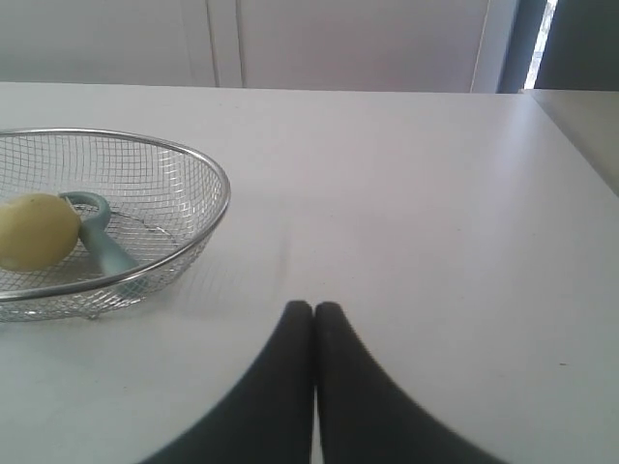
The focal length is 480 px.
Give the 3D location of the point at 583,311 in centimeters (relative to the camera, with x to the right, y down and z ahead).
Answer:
(19.5, 7.1, 34.2)

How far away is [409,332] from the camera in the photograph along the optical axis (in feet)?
1.065

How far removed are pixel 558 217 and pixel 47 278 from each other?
435mm

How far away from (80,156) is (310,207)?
0.219 meters

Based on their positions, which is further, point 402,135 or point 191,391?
point 402,135

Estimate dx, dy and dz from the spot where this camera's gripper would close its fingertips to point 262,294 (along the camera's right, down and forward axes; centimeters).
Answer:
(-3.6, 2.8, 23.5)

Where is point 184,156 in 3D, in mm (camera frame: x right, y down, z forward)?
(-107, -48, 409)

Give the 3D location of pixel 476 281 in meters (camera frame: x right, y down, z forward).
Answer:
(0.128, 0.054, 0.367)

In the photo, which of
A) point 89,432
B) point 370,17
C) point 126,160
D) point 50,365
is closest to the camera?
point 89,432

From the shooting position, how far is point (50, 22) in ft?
3.534

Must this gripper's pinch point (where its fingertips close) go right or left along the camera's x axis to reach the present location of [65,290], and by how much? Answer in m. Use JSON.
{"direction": "left", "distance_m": 0.138}

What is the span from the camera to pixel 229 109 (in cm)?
65.4

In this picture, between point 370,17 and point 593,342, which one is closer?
point 593,342

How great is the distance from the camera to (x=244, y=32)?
1072mm

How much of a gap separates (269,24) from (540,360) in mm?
936

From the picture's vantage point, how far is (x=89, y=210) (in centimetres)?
43.8

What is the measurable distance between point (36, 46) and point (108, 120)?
2.180ft

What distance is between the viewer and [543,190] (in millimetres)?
477

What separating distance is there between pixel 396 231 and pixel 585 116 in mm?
389

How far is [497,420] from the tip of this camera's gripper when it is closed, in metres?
0.203

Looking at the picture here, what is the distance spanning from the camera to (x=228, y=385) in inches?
11.43

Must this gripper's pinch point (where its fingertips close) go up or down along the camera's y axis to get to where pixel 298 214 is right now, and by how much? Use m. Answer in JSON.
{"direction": "up", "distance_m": 0.031}

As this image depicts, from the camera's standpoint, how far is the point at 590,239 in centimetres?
41.3

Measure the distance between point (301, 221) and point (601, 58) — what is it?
2.442ft

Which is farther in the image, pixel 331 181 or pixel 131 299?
pixel 331 181

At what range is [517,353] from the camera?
1.021ft

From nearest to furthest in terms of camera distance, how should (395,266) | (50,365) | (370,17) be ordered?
(50,365), (395,266), (370,17)
